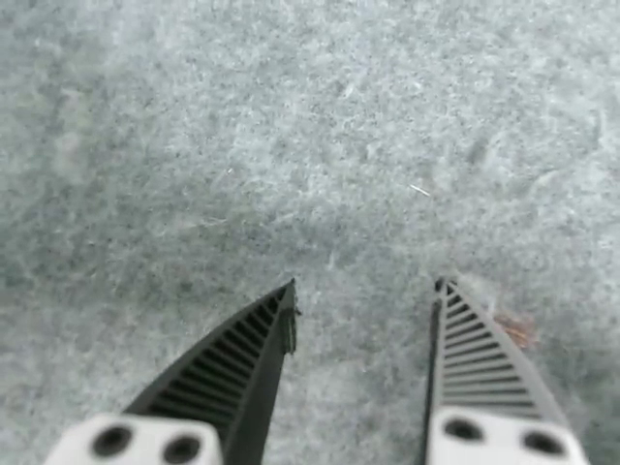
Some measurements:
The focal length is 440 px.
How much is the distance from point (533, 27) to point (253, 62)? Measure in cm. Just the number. 10.6
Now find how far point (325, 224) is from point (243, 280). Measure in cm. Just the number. 3.4
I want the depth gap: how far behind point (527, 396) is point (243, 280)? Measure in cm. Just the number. 7.4
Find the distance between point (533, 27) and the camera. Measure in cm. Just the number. 16.4
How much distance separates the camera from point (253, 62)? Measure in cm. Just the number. 15.9
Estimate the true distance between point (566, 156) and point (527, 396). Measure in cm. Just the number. 11.4
